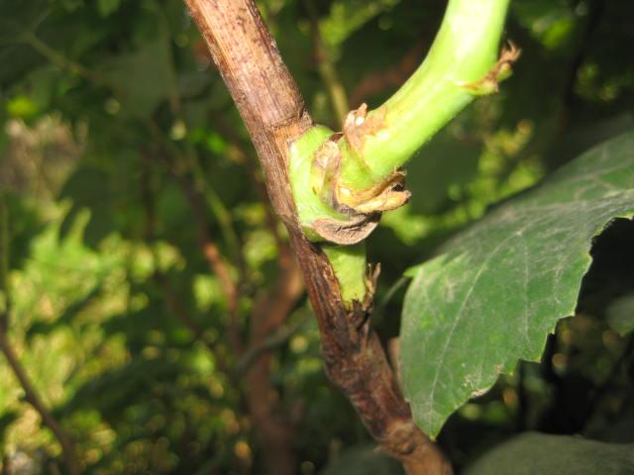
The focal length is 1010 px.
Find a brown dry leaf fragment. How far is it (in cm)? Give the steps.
Pixel: (375, 195)
Endpoints: (338, 202), (408, 191)
Span in pixels = √((408 - 338)² + (202 - 191)²) = 71 px
Real span ≈ 1.0 cm
Depth = focal length × real span / span in pixels = 1010 × 1.0 / 71 = 14.2 cm
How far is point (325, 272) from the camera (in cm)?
15.8
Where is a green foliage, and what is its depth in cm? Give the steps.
Pixel: (508, 282)
Endpoints: (410, 401), (633, 137)
Span in pixels = √((633 - 410)² + (401 - 137)²) = 346 px
Real span ≈ 6.0 cm
Depth = focal length × real span / span in pixels = 1010 × 6.0 / 346 = 17.5 cm
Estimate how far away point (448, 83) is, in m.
0.13
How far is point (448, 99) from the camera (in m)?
0.14
